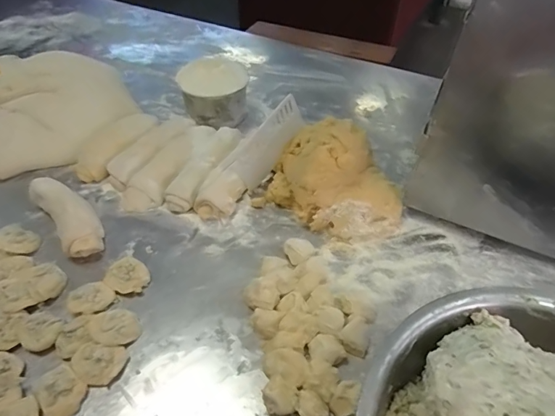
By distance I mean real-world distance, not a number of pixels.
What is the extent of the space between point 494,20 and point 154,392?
1.09 metres

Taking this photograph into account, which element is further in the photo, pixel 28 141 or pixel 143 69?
pixel 143 69

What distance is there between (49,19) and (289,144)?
3.356 feet

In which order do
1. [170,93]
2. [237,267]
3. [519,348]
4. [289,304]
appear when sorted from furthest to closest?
[170,93]
[237,267]
[289,304]
[519,348]

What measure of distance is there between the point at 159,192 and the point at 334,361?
0.41 m

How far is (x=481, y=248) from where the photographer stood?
0.68m

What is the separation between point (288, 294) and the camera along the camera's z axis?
0.58 metres

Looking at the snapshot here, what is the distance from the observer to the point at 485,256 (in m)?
0.67

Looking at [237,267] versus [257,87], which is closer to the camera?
[237,267]

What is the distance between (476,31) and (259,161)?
69.4cm

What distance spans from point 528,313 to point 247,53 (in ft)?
3.17

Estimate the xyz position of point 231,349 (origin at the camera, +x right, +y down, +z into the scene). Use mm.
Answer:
(-62, 191, 549)

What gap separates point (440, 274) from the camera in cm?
64.6

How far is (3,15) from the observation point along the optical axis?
124.0 centimetres

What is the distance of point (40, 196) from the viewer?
70.2cm

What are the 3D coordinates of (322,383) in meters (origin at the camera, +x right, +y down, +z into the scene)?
(0.055, 0.213, 0.494)

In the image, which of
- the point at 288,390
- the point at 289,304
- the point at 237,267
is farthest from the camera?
the point at 237,267

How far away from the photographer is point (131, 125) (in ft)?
2.70

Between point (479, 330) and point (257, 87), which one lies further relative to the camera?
point (257, 87)

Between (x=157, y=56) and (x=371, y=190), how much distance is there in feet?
2.58

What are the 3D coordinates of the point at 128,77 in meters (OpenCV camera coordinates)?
(-0.382, -0.334, 1.045)

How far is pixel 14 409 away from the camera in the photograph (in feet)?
1.56

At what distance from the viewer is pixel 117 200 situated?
74.4 centimetres
